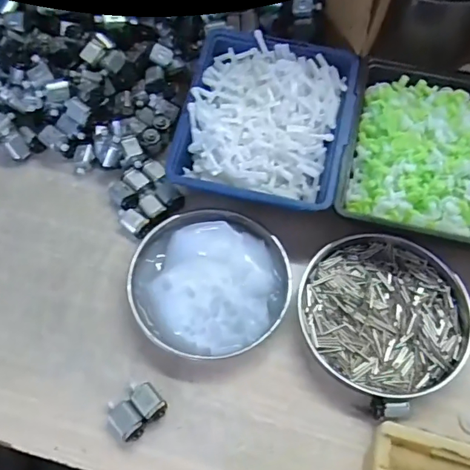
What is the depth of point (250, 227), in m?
0.379
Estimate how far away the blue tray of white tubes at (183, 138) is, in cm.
43.3
